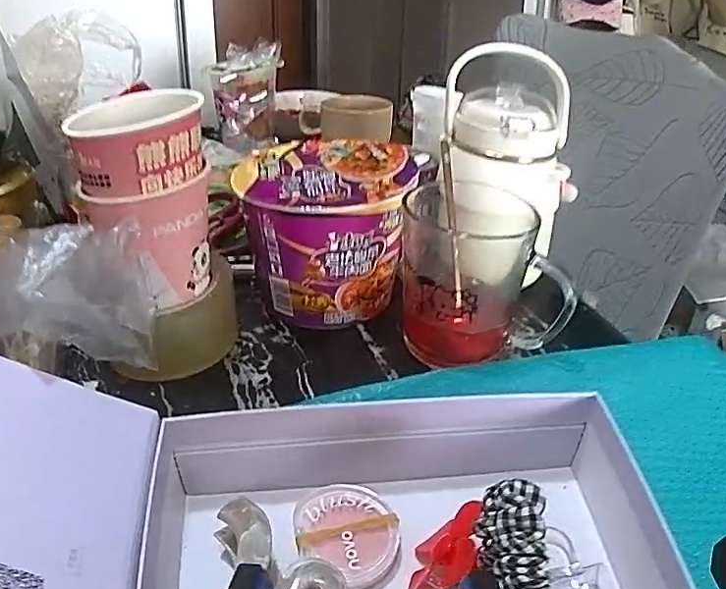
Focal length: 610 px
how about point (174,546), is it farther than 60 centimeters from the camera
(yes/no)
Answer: No.
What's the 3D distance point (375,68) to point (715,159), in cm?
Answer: Looks like 272.0 centimeters.
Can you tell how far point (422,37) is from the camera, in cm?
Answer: 253.4 centimeters.
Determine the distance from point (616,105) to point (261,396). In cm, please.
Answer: I get 56.7 centimeters.
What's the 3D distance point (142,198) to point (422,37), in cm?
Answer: Close to 251.2 centimeters.
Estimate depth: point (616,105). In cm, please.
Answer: The camera is 67.1 centimeters from point (616,105).
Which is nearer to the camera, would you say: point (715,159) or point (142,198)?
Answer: Point (142,198) sits closer.
